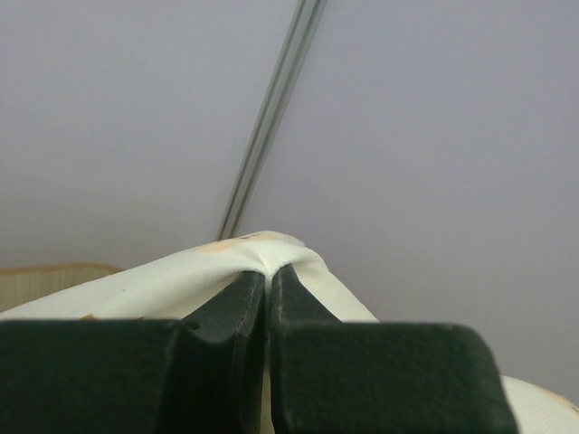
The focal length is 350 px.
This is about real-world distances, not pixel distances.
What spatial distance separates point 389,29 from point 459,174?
21.7cm

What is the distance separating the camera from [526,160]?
1.148 feet

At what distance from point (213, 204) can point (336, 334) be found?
27.34 inches

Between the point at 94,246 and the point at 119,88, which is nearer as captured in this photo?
the point at 119,88

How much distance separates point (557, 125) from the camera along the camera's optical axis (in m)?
0.33

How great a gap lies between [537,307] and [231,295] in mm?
376

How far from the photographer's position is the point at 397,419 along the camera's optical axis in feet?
0.09

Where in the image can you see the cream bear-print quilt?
(154, 282)

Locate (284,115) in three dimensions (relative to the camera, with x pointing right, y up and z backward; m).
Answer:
(-0.004, 0.177, -0.627)

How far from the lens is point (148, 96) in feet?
1.66

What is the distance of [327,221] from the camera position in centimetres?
56.4

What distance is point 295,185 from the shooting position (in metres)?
0.61

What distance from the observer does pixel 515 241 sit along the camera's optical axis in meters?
0.36

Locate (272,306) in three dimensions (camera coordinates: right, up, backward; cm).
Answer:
(-0.4, -2.4, -9.1)

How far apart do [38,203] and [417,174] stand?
1.741 ft

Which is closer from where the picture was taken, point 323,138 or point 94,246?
point 323,138

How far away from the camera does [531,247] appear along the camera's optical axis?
351 mm

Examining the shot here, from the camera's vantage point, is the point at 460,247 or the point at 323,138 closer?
the point at 460,247
